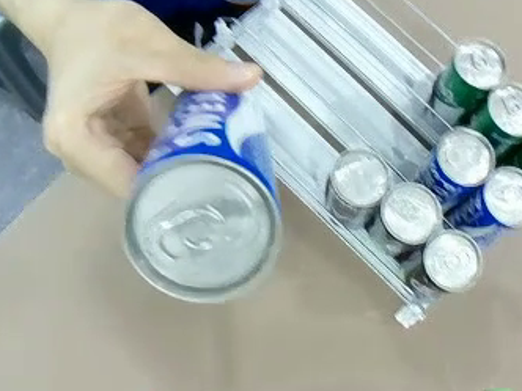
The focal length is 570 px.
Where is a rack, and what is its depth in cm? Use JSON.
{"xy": [351, 66], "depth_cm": 62.9}
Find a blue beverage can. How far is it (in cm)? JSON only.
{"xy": [508, 200], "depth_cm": 47.1}
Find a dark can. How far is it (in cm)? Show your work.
Position in the image: (477, 68)
Opposite edges: (450, 64), (485, 96)
Size in pixels = sqrt((485 - 450)^2 + (96 - 64)^2) = 47 px
True size: about 4.3 cm
Depth = focal length * true size / size in pixels = 570 * 4.3 / 47 = 52.1 cm
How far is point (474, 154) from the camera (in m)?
0.477
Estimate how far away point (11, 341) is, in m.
0.555
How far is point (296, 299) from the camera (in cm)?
58.7
